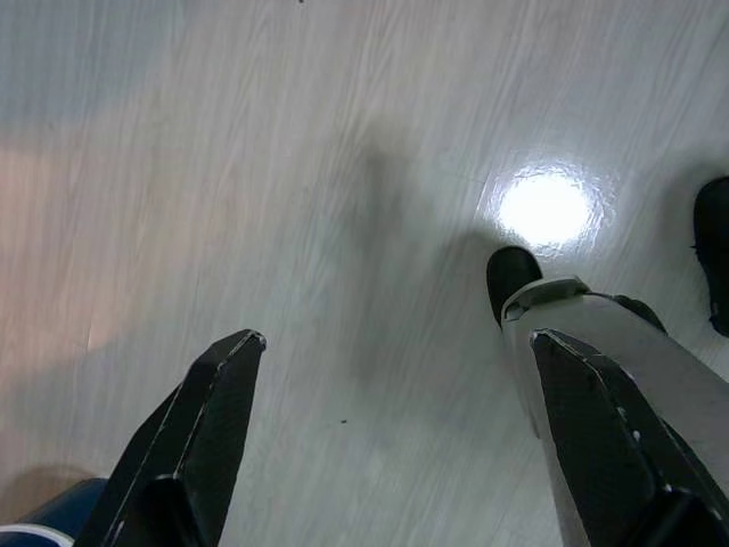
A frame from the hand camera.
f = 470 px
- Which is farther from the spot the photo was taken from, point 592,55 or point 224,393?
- point 592,55
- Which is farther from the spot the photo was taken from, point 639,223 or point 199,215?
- point 199,215
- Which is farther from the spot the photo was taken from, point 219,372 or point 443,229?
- point 443,229
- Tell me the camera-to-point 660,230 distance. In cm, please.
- 57.3 cm
